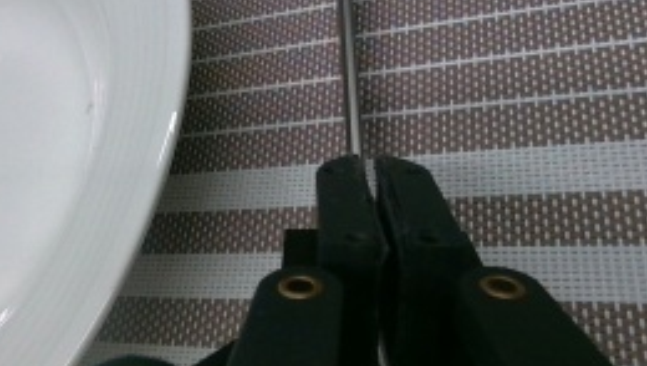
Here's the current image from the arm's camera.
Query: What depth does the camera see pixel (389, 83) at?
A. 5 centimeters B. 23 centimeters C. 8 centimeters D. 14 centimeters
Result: D. 14 centimeters
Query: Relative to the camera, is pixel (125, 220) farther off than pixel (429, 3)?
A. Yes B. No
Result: B. No
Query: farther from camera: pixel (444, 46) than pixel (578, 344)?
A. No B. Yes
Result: B. Yes
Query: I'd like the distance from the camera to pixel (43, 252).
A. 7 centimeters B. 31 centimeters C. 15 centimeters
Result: C. 15 centimeters
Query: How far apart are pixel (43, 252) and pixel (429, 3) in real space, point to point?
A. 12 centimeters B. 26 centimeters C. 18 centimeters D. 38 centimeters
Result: A. 12 centimeters
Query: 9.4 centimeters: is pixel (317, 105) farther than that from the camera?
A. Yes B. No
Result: A. Yes
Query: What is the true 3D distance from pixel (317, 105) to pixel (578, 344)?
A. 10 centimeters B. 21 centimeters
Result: A. 10 centimeters
